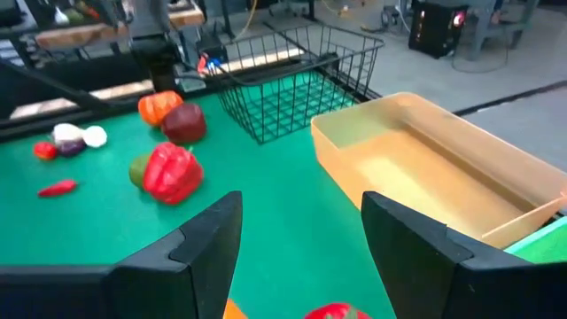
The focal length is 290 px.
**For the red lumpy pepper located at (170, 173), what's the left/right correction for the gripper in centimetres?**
Left by 15.6 centimeters

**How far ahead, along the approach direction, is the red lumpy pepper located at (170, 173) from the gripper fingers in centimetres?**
24.8 centimeters

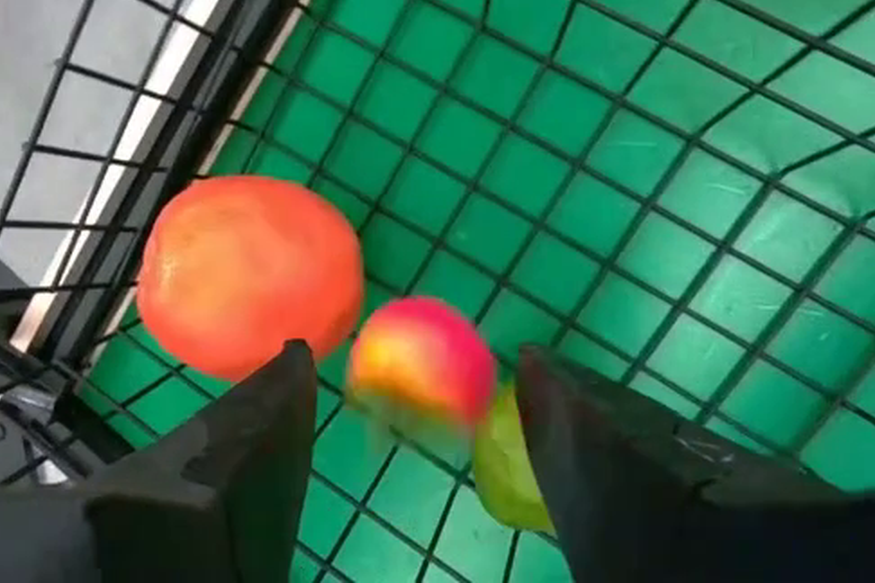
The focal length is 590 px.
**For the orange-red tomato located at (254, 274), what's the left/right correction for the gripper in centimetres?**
Left by 4.3 centimeters

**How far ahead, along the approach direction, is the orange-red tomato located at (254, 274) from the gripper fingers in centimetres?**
6.5 centimeters

